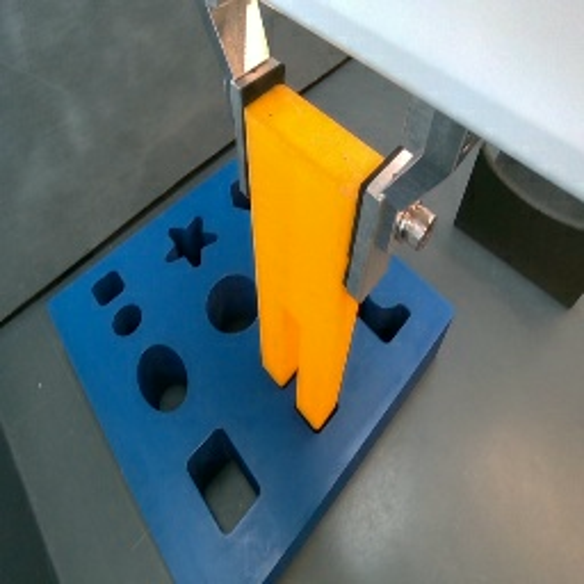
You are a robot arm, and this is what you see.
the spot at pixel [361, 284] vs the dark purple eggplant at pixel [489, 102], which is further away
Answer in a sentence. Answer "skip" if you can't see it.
skip

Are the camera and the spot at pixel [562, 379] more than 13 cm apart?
yep

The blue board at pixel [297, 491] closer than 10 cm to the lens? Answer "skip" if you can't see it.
nope

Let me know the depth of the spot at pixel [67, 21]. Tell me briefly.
Roughly 35.1 cm from the viewpoint.

